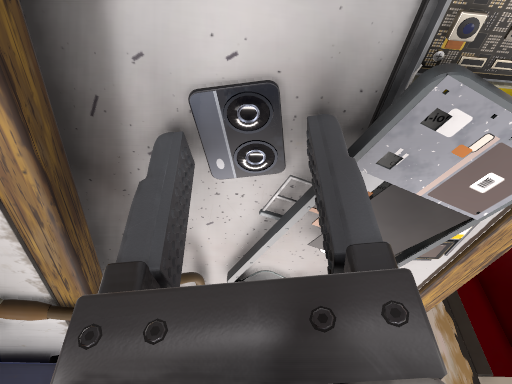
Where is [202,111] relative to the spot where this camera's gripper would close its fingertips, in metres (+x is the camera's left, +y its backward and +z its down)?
(0.015, 0.007, -0.009)

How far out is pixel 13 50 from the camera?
0.250ft

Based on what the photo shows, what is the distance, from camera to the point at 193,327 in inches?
2.61

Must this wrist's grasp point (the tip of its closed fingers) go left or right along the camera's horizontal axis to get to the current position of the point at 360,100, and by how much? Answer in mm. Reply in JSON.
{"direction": "right", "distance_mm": 39}

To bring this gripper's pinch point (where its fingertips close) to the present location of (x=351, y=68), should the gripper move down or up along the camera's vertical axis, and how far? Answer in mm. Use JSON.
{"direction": "up", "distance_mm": 21}

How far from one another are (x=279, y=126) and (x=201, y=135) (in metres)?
0.029

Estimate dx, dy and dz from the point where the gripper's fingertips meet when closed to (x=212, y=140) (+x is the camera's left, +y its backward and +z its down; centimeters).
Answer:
(1.3, -0.3, -0.1)

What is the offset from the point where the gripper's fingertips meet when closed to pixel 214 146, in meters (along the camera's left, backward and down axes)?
(0.013, -0.005, 0.001)

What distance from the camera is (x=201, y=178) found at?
0.150m

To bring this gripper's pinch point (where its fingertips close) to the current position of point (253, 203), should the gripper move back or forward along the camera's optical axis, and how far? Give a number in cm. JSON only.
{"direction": "forward", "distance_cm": 3.4}

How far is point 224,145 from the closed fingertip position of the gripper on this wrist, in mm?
10

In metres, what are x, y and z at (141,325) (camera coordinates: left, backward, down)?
(0.022, -0.068, 0.026)

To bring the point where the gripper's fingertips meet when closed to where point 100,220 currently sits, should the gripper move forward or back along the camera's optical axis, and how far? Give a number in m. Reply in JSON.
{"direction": "forward", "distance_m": 0.040}

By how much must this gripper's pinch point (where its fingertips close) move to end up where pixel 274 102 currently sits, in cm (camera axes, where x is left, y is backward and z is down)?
(-0.9, 0.9, -1.2)

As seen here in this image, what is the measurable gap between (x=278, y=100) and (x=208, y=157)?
0.037 m

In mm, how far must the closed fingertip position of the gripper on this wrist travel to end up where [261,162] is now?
14

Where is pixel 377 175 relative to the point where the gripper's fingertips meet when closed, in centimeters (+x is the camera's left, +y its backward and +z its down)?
(-4.9, -0.5, 1.2)

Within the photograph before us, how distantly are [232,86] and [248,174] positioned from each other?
41 millimetres

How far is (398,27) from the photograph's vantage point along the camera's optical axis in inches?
4.09

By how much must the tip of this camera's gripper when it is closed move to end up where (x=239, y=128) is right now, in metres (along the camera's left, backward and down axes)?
(0.003, 0.002, -0.004)
